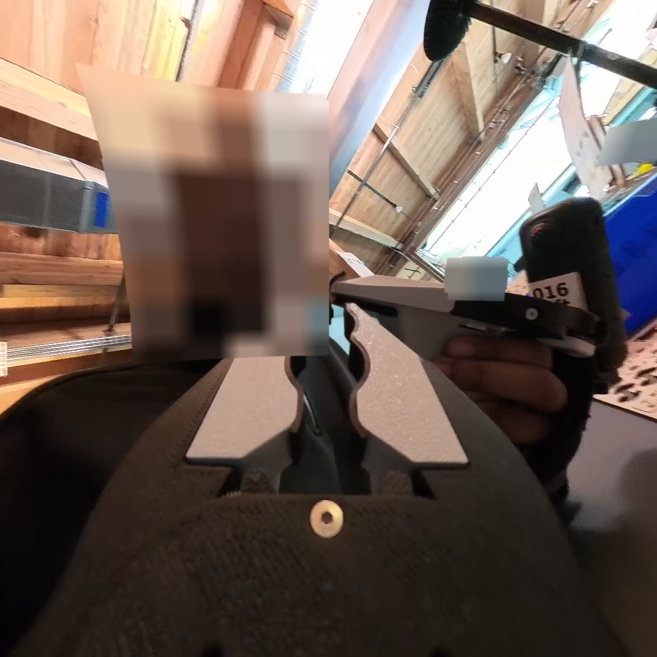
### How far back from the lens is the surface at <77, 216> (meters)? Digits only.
1.50

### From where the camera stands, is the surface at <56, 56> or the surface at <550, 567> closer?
surface at <550, 567>

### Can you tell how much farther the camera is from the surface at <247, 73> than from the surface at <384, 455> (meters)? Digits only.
2.20

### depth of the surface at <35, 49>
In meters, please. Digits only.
1.54

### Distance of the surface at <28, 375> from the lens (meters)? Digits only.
2.63

